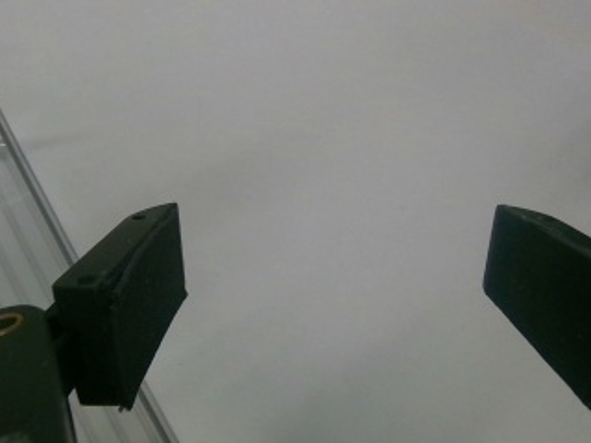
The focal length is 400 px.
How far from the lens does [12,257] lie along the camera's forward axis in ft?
0.620

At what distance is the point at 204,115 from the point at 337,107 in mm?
92

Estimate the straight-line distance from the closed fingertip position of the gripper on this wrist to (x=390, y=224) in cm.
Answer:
15.3

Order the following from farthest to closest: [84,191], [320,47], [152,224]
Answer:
1. [320,47]
2. [84,191]
3. [152,224]

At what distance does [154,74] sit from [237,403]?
19.7 centimetres

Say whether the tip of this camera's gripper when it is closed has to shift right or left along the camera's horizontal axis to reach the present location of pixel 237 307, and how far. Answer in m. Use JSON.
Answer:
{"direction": "left", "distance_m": 0.040}

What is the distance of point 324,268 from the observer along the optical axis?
0.232 metres

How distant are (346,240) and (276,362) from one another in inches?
3.23

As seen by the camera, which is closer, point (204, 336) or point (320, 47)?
point (204, 336)

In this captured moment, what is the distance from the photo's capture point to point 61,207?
0.205m

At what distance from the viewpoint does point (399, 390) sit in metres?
0.218

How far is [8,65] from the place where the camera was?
22.5 centimetres

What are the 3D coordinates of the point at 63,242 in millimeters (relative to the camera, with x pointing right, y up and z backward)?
(-115, -11, -197)

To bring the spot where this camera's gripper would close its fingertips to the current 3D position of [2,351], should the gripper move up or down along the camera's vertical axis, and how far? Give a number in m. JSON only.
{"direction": "down", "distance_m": 0.017}

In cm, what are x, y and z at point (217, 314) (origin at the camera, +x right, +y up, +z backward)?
(-4.0, -4.8, -20.6)

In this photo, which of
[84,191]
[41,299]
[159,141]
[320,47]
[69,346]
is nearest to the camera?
[69,346]

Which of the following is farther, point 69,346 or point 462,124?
point 462,124

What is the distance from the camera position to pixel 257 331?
0.209 meters

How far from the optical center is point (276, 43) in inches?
11.21

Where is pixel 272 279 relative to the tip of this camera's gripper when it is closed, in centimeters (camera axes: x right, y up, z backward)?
(-2.2, -3.0, -10.9)

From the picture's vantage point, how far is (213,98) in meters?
0.253

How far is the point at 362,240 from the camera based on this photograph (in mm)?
246

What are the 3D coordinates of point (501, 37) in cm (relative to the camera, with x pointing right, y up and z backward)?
(18.6, 16.6, -36.1)

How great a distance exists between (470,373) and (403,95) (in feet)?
0.647

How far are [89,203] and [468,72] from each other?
0.301 m

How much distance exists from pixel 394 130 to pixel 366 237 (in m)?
0.088

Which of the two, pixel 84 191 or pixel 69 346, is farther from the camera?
pixel 84 191
